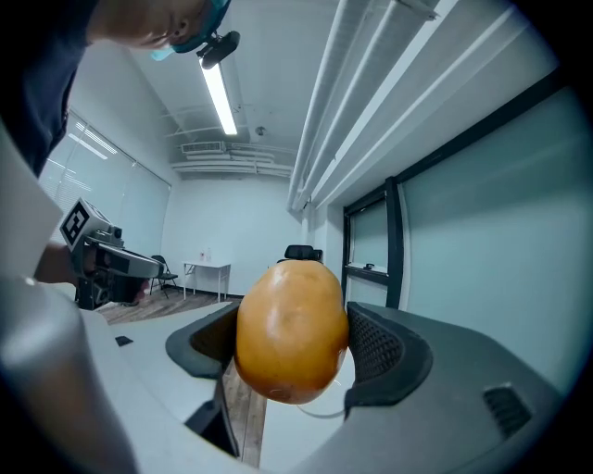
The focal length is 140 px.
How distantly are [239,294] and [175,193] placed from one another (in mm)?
2874

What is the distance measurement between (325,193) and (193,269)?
3.09 m

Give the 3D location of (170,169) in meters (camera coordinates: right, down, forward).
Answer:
(-2.897, -1.521, 2.431)

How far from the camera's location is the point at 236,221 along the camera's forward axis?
9.617 ft

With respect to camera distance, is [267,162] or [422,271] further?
[267,162]

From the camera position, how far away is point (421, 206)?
0.86 meters

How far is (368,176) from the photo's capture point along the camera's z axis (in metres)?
1.14

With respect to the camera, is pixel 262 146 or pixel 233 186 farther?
pixel 233 186

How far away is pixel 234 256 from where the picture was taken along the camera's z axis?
2.85 metres

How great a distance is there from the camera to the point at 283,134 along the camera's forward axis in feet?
8.12

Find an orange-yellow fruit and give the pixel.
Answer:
(289, 332)

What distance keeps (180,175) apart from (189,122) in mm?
1383

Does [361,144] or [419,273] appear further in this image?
[361,144]

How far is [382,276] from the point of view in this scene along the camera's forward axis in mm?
1160

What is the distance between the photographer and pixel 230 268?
9.206 ft

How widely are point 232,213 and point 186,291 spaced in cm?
204.8

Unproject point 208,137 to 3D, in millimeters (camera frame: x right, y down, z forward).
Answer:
(-1915, -2162, 2424)

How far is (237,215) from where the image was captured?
294.9cm
